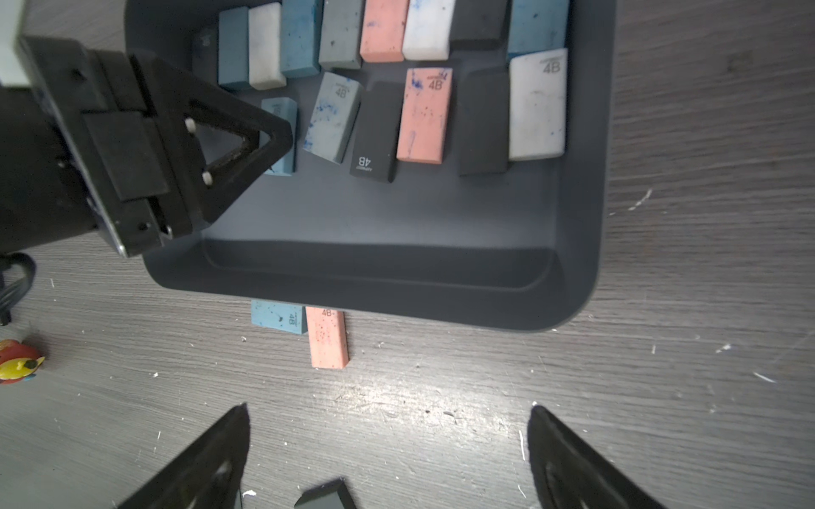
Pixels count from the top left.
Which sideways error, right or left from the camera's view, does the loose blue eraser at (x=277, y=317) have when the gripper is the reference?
left
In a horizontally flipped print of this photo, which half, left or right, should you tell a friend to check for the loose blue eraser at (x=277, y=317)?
right
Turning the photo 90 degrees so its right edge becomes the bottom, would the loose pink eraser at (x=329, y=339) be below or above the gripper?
above
